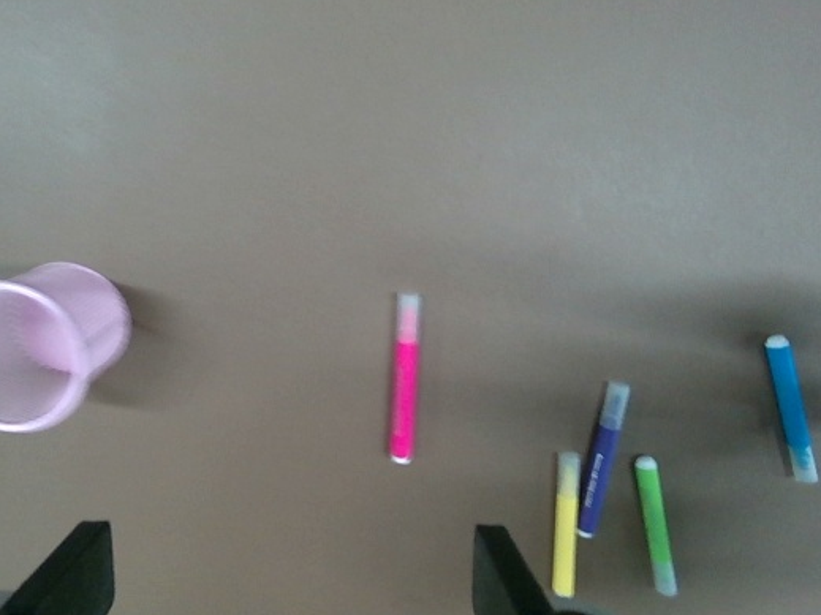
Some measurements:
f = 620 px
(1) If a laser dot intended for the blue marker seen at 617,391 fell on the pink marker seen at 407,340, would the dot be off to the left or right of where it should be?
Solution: left
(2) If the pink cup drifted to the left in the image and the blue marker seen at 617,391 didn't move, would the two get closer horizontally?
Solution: no
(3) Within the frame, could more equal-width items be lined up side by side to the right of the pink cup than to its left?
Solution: yes
